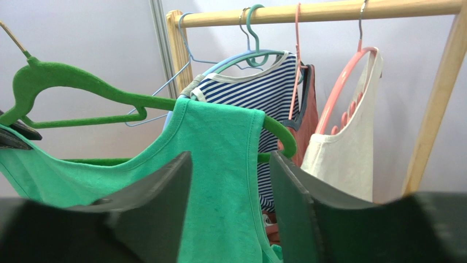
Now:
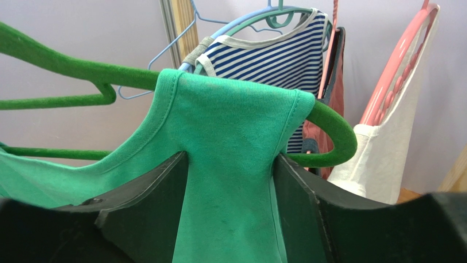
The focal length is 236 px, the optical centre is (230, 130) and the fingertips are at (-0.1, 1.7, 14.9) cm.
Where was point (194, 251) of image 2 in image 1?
[194, 235]
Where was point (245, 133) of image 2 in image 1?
[227, 138]
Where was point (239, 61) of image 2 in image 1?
[225, 93]
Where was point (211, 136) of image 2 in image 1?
[205, 142]
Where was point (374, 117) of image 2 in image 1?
[327, 129]
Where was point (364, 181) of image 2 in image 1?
[322, 178]
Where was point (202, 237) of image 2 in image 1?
[200, 223]
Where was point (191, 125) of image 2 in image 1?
[193, 134]
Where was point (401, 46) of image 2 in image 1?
[342, 77]
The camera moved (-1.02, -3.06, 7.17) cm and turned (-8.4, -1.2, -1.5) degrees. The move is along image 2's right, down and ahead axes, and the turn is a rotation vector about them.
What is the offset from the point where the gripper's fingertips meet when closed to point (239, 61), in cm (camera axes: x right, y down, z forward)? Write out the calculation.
Match in image 1: (225, 93)
Lens distortion: small
Without the rotation = (225, 93) rotated by (8.4, 1.2, 1.5) degrees = (231, 56)
Shift in x = 231 − 239 = -8 px, too small to triangulate
Depth by eye ≈ 34.9 cm
Right of the camera = (x − centre x) × depth ÷ focal length = (239 − 230) × 34.9 ÷ 236 = 1.3 cm
Down from the camera = (y − centre y) × depth ÷ focal length = (61 − 130) × 34.9 ÷ 236 = -10.2 cm
Offset = (right, down, depth) − fingertips = (1.3, -10.2, 34.9) − (-0.1, 1.7, 14.9) = (1.4, -11.9, 20.0) cm
Between the fingers? no
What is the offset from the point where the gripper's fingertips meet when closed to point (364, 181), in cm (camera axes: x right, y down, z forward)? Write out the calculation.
Match in image 1: (322, 178)
Lens distortion: small
Without the rotation = (322, 178) rotated by (8.4, 1.2, 1.5) degrees = (325, 145)
Shift in x = 325 − 364 = -39 px
Pixels from centre = 325 − 230 = 95 px
Depth = (focal length × move right − pixels from centre × move ahead) ÷ shift = (236 × (-1.02) − 95 × 7.17) ÷ (-39) = (-240.72 − 681.15) ÷ (-39) = -921.87 ÷ (-39) = 23.6 cm
Right of the camera ≈ 13.6 cm
Down from the camera ≈ 5.1 cm
Offset = (right, down, depth) − fingertips = (13.6, 5.1, 23.6) − (-0.1, 1.7, 14.9) = (13.7, 3.4, 8.7) cm
Between the fingers? no
